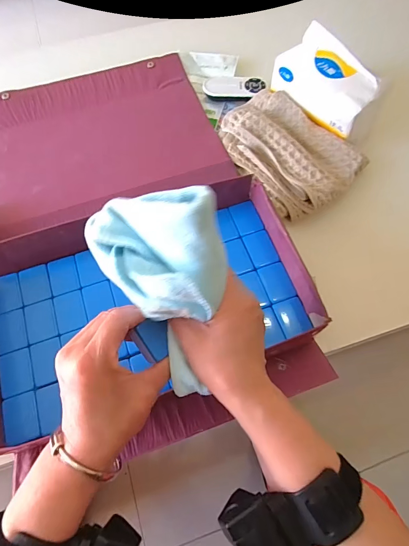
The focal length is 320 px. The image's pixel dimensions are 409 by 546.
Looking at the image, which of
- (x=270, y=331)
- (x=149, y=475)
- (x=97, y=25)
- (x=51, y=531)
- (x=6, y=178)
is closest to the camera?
(x=51, y=531)

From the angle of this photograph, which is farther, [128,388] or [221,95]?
[221,95]

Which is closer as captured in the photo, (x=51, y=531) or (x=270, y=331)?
(x=51, y=531)

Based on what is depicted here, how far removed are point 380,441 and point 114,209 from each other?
119.5 cm

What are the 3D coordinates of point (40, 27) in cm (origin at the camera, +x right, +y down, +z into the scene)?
(-67.3, -100.4, 131.5)

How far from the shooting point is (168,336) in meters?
0.268

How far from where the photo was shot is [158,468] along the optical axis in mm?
689

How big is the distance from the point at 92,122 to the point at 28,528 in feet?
1.794

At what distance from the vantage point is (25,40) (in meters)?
1.525

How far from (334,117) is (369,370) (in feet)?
2.873

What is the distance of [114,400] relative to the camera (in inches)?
9.16

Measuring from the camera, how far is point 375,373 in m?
1.048

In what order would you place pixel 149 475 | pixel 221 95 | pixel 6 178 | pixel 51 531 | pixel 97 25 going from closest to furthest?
1. pixel 51 531
2. pixel 6 178
3. pixel 221 95
4. pixel 149 475
5. pixel 97 25

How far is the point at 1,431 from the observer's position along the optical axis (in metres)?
0.338

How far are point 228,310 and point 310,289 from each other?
147 millimetres

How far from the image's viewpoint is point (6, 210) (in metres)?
0.468

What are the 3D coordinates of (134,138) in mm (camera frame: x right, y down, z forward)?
(-117, -226, 540)

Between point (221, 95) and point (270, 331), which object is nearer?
point (270, 331)

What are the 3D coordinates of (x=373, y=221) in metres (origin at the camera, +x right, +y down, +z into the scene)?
(0.512, -0.156, 0.972)

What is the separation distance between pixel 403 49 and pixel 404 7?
115mm

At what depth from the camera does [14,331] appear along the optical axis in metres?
0.386

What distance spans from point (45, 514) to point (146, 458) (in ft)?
1.723

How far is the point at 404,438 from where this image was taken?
0.992m
